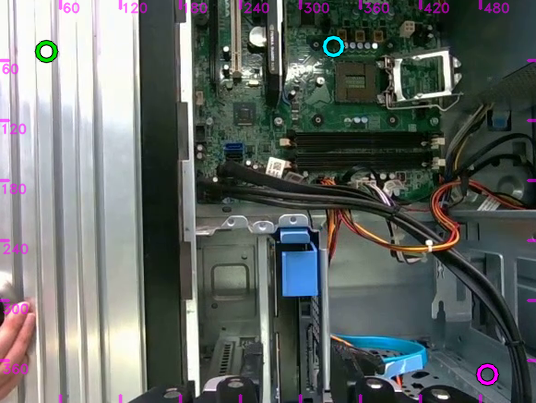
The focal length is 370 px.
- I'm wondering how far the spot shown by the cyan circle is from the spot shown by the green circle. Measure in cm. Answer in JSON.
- {"value_cm": 28.3}
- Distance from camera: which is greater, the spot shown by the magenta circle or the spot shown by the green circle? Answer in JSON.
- {"value": "spot shown by the green circle"}
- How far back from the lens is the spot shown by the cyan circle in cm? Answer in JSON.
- {"value_cm": 36.1}
